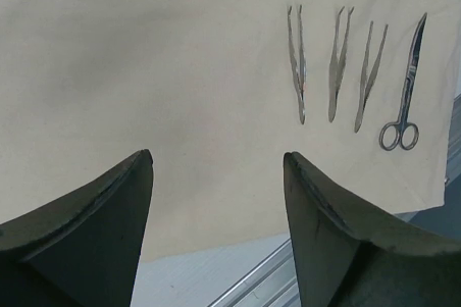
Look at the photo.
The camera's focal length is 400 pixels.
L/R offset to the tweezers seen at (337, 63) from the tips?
94 millimeters to the right.
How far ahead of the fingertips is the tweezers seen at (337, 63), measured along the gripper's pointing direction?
Approximately 176 millimeters.
